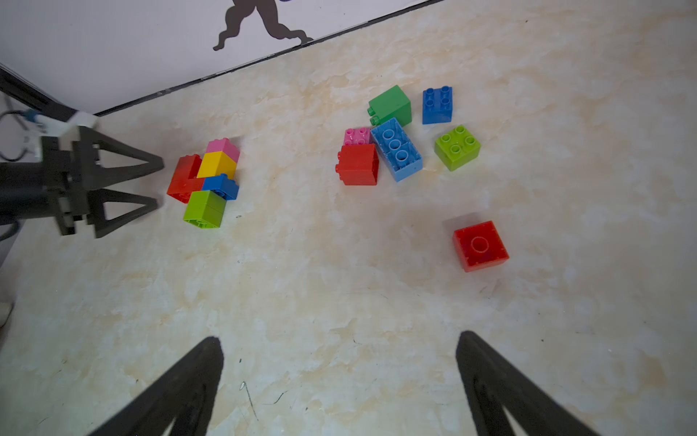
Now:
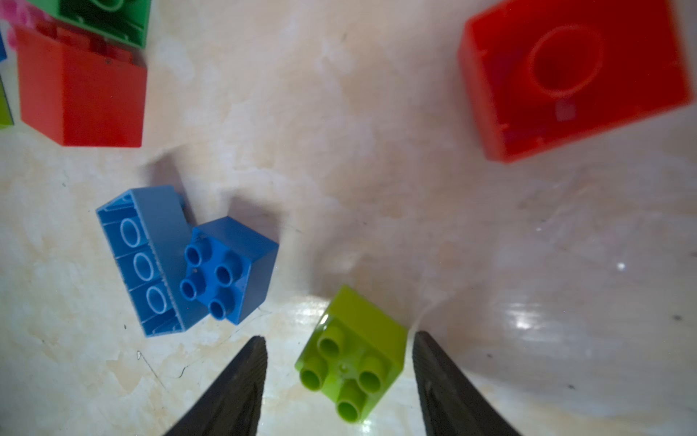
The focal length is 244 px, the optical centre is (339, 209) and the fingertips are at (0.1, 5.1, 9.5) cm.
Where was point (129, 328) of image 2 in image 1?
[244, 361]
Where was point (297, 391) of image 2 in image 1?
[370, 402]
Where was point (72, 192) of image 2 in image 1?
[242, 266]
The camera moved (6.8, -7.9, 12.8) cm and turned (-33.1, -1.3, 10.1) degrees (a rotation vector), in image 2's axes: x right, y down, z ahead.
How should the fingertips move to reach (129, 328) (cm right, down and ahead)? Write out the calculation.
Match in image 1: (244, 361)
Lens distortion: small
Without the rotation = (244, 361) rotated by (33.1, 1.3, -10.1) degrees = (277, 215)
Shift in x = 277 - 129 = 148 px
Pixels from centre = 277 - 339 = -62 px
Depth = (focal length * move right - pixels from centre * move ahead) / shift = (244 * 6.8 - (-62) * 12.8) / 148 = (1659.2 - (-793.6)) / 148 = 2452.8 / 148 = 16.6 cm
Right of the camera ≈ -14.3 cm
Down from the camera ≈ 7.5 cm
Offset = (right, down, depth) - fingertips = (-14.3, 7.5, 16.6) - (0.1, 5.1, 9.5) = (-14.4, 2.4, 7.1) cm
Is that point where the fingertips would close? no
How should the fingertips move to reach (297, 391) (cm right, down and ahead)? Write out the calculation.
Match in image 1: (370, 402)
Lens distortion: small
Without the rotation = (370, 402) rotated by (33.1, 1.3, -10.1) degrees = (384, 226)
Shift in y = 226 - 391 = -165 px
Pixels from centre = 226 - 209 = 17 px
Depth = (focal length * move down - pixels from centre * move ahead) / shift = (244 * (-7.9) - 17 * 12.8) / (-165) = (-1927.6 - 217.6) / (-165) = -2145.2 / (-165) = 13.0 cm
Right of the camera ≈ -2.2 cm
Down from the camera ≈ 9.0 cm
Offset = (right, down, depth) - fingertips = (-2.2, 9.0, 13.0) - (0.1, 5.1, 9.5) = (-2.3, 3.9, 3.5) cm
Is that point where the fingertips would close? no
